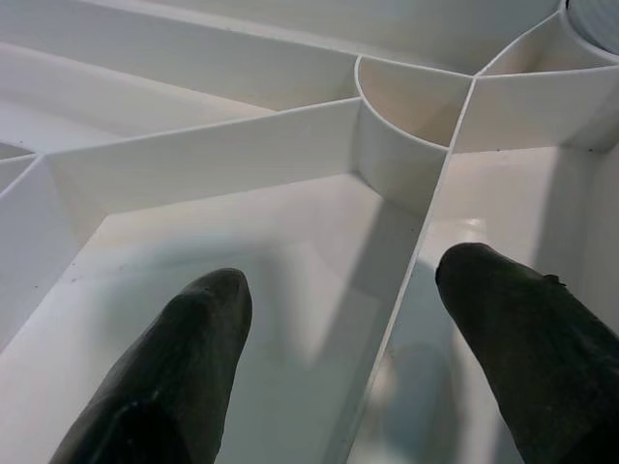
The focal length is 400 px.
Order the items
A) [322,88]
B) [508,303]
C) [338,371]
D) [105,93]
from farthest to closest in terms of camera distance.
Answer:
[105,93] > [322,88] > [338,371] > [508,303]

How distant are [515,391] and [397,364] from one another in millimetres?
46

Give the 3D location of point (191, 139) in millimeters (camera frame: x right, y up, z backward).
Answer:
(-40, 31, -134)

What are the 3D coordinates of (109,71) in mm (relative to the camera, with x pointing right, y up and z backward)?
(-108, 86, -214)

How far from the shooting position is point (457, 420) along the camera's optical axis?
105 millimetres

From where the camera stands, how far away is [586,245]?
0.429 ft

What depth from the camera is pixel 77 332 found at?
0.138 metres

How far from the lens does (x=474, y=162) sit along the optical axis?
15.5 cm

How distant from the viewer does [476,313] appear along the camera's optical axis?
0.086 meters

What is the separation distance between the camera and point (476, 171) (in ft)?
0.501

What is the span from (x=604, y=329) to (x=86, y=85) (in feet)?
0.797

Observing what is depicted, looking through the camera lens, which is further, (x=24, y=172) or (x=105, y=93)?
(x=105, y=93)

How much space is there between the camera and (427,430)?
10.4 centimetres

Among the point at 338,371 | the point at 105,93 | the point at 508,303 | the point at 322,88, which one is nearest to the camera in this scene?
the point at 508,303

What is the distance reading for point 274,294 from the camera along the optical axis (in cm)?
13.5

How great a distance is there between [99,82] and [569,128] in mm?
223

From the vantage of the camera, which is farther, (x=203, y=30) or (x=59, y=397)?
(x=203, y=30)

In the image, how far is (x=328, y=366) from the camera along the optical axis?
11.7 cm

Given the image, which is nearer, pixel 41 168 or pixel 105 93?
pixel 41 168

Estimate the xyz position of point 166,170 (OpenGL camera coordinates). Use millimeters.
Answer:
(-53, 22, -146)

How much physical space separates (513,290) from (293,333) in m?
0.070

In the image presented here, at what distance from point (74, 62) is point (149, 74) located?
0.169ft

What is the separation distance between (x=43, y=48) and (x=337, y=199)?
19.8 centimetres
